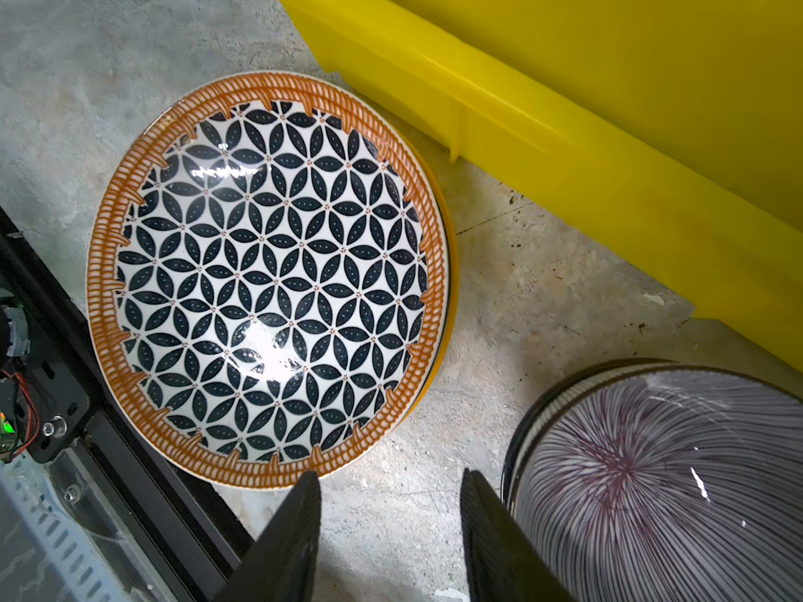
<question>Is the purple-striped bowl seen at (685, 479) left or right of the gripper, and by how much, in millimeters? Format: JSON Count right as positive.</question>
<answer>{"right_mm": 130}</answer>
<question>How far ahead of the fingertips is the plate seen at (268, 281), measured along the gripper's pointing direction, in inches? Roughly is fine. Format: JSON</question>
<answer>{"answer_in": 5}</answer>
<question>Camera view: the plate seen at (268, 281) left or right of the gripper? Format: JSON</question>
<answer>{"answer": "left"}</answer>
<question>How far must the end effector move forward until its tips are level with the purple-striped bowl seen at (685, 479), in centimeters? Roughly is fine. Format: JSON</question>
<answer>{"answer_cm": 3}</answer>
